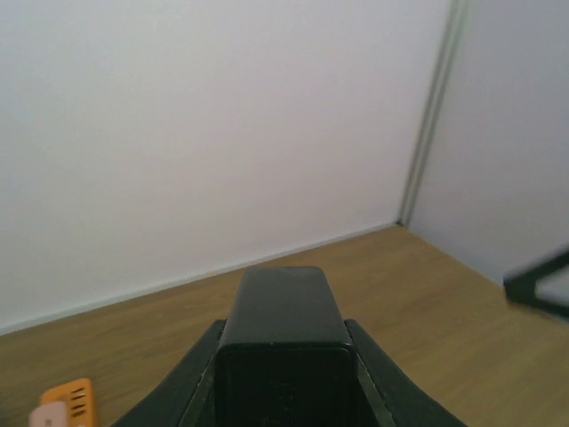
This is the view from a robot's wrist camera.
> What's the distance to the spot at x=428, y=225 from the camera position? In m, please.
Close to 0.873m.
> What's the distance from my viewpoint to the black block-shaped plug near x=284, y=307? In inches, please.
Around 3.3in.
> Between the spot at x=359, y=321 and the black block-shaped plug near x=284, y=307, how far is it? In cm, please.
It's about 52.7cm.
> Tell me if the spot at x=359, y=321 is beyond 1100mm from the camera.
nope
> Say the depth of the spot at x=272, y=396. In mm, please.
That's 70mm.
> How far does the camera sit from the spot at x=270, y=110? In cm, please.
58.8cm or so.
